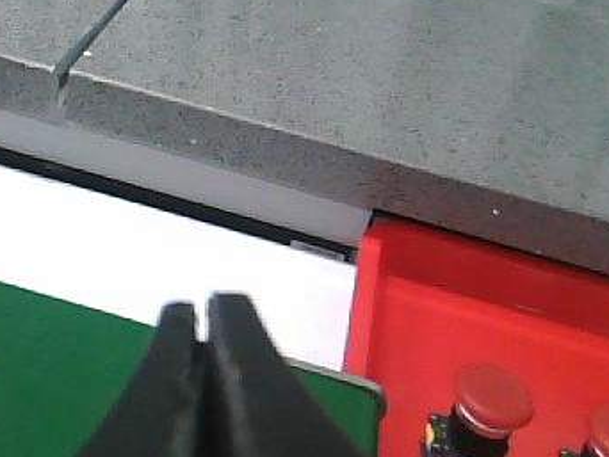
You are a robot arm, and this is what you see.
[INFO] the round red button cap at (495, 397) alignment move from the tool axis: Right 0.135 m / down 0.195 m
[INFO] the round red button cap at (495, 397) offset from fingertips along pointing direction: 0.249 m
